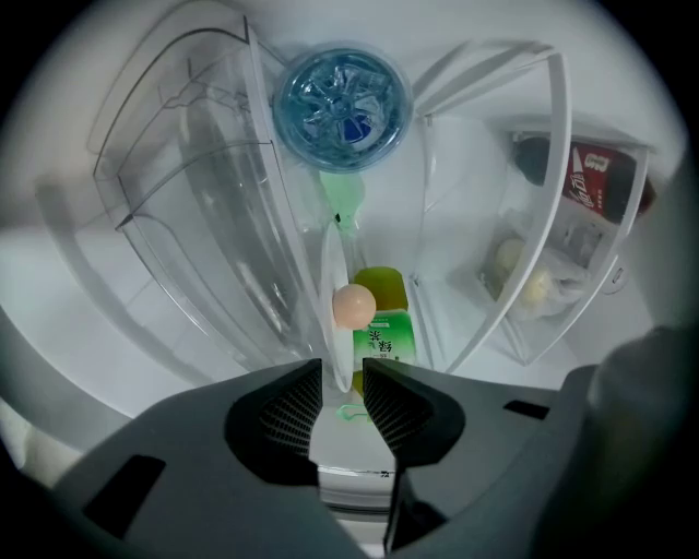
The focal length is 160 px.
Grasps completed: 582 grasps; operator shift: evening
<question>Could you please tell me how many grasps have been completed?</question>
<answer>582 grasps have been completed.</answer>
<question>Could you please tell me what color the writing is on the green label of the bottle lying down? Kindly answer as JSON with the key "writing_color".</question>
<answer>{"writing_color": "black"}</answer>
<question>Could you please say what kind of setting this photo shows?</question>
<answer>Inside a refrigerator</answer>
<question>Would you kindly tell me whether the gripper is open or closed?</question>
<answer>Partly open</answer>
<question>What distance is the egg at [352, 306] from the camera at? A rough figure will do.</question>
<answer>Somewhere near 14 centimeters.</answer>
